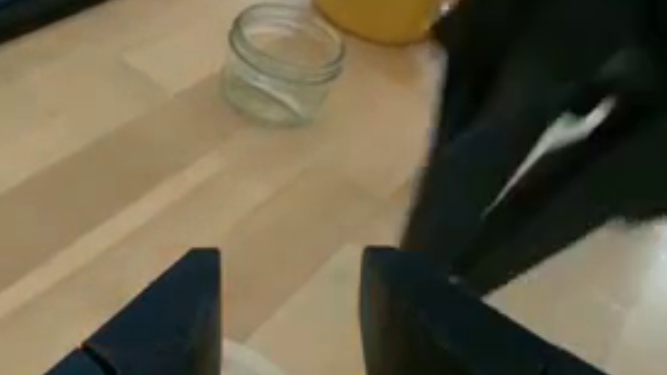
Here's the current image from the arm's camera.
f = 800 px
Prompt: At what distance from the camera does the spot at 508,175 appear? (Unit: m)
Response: 0.189 metres.

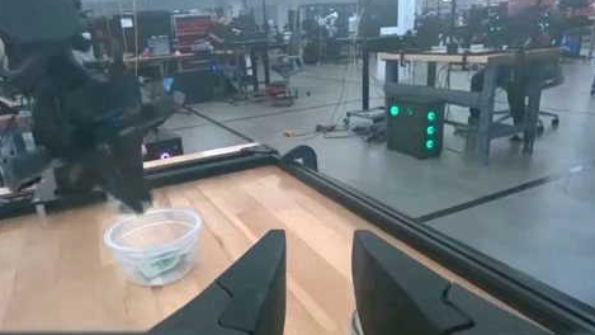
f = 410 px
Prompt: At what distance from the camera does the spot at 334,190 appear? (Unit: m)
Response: 0.657 metres.

